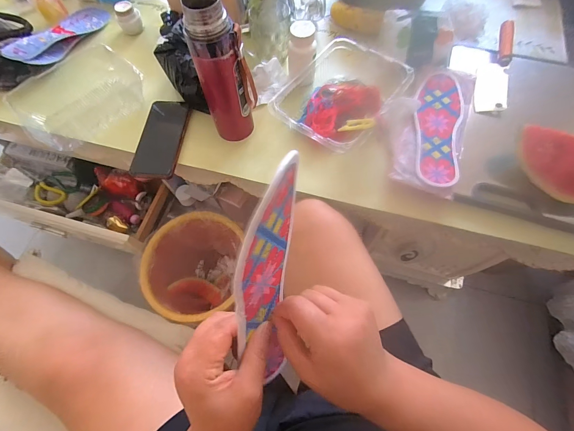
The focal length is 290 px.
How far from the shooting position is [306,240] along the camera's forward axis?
438 millimetres

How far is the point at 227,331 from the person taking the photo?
0.245m

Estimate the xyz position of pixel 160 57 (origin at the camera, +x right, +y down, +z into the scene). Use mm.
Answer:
(-229, -285, 515)

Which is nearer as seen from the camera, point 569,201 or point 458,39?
point 569,201

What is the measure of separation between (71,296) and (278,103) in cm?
55.1

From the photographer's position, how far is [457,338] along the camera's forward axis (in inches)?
41.66

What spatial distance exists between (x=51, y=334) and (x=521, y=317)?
3.841ft

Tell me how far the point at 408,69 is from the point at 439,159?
17.1 centimetres

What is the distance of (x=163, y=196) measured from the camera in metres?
0.774

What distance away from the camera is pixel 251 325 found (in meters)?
0.260

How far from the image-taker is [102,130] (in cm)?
54.5

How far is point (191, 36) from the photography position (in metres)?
0.357

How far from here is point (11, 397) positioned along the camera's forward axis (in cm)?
50.0

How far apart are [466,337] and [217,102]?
113.1 centimetres

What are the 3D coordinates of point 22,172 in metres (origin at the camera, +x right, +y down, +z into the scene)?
(-0.780, -0.126, 0.840)

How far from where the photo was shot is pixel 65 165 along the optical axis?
814mm

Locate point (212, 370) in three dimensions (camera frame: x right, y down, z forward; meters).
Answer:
(-0.060, 0.124, 0.230)

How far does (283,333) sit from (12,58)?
75.0 centimetres

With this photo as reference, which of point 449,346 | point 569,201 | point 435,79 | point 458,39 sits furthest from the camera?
point 449,346

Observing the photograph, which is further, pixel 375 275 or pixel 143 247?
pixel 143 247

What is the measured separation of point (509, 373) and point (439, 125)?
0.883 metres

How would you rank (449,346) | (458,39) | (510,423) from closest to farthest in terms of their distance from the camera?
(510,423) → (458,39) → (449,346)

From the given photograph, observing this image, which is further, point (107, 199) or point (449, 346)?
point (449, 346)
